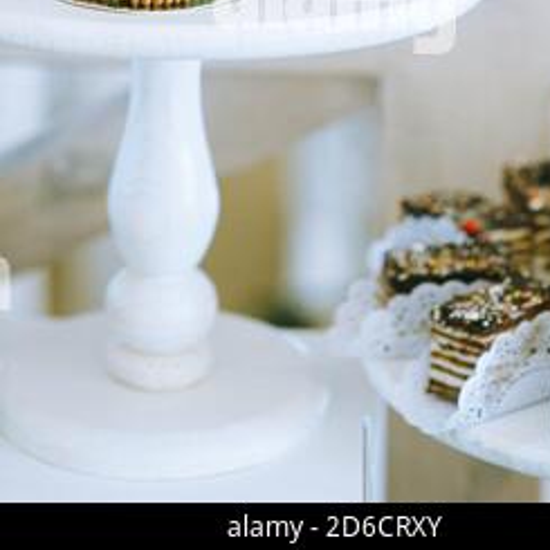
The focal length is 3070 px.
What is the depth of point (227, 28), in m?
1.11
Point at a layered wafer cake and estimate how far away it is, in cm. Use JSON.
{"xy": [483, 326], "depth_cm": 121.1}
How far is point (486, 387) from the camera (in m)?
1.20
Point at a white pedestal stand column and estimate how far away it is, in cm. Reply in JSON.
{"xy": [162, 234], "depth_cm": 124.2}
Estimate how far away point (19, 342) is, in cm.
131.7
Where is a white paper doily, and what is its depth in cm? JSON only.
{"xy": [495, 376], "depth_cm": 120.4}
